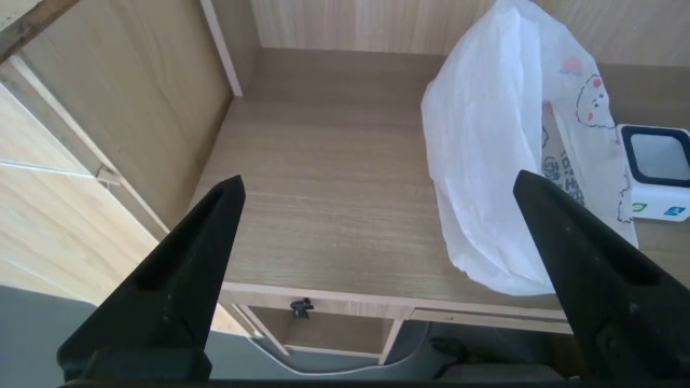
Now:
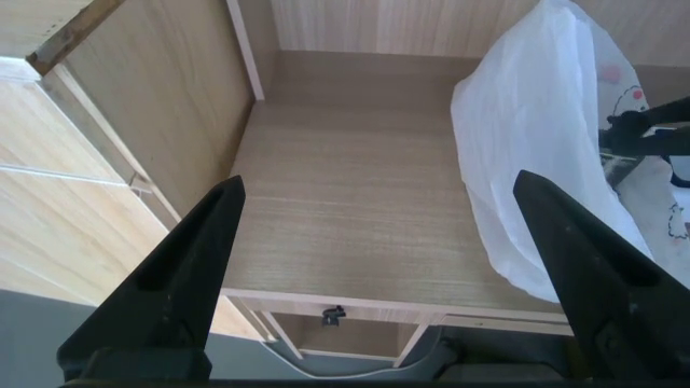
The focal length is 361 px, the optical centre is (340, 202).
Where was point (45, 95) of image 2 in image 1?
[2, 86]
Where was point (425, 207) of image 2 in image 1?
[394, 202]
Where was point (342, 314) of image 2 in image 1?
[309, 306]
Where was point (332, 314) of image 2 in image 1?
[300, 306]
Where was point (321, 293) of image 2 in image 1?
[291, 286]
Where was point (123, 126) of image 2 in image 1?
[87, 119]
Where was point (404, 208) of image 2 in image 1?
[373, 203]
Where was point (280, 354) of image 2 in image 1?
[267, 350]
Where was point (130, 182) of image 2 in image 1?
[97, 174]
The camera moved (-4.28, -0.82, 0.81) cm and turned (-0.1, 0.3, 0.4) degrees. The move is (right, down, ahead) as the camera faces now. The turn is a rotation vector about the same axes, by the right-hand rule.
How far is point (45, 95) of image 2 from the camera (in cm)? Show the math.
In image 1: (2, 86)
Lens distortion: small
With the camera's turn undone = (2, 86) rotated by (0.1, -0.3, -0.4) degrees = (-3, 87)
Shift in x = -3 − 45 = -48 px
Pixels from centre = -3 − 340 = -343 px
Depth = (focal length × move right − pixels from centre × move ahead) ÷ shift = (361 × (-4.28) − (-343) × 0.81) ÷ (-48) = (-1545.08 − (-277.83)) ÷ (-48) = -1267.25 ÷ (-48) = 26.4 cm
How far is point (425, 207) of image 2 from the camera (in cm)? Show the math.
In image 1: (394, 202)
Lens distortion: small
With the camera's turn undone = (394, 202) rotated by (0.1, -0.3, -0.4) degrees = (392, 201)
Shift in x = 392 − 425 = -33 px
Pixels from centre = 392 − 340 = 52 px
Depth = (focal length × move right − pixels from centre × move ahead) ÷ shift = (361 × (-4.28) − 52 × 0.81) ÷ (-33) = (-1545.08 − 42.12) ÷ (-33) = -1587.2 ÷ (-33) = 48.1 cm
